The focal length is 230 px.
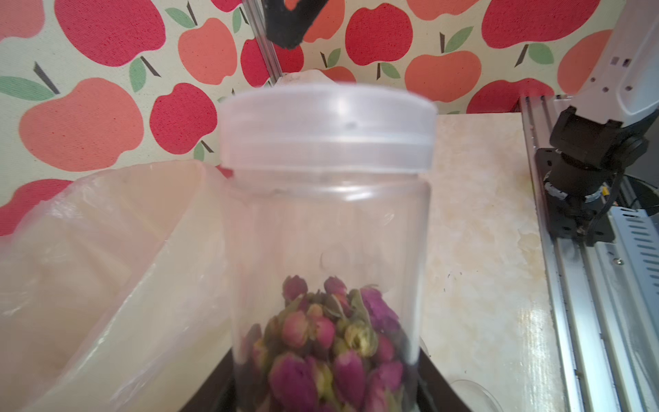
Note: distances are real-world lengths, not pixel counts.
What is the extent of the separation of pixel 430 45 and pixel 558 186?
426 millimetres

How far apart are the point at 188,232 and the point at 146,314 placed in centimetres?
5.8

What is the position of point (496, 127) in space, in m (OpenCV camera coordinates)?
(0.407, -0.166, 0.546)

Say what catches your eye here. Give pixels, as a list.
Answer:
- clear jar (328,221)

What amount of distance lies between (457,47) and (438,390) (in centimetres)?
72.0

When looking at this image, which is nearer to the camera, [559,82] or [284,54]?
[559,82]

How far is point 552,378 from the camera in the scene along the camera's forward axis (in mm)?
262

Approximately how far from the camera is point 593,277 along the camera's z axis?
0.311m

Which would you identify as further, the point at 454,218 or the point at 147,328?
the point at 454,218

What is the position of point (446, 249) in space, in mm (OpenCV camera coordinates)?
(204, 74, 388)

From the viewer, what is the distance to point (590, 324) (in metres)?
0.284

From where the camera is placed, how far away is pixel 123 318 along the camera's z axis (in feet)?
0.445

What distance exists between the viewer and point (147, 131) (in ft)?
1.729

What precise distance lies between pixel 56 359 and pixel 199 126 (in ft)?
1.754

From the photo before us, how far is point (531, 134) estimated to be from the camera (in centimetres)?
50.5

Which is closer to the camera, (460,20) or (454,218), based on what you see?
(454,218)

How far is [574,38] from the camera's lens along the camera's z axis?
1.596ft

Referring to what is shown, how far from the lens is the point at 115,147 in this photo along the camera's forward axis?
0.480 metres
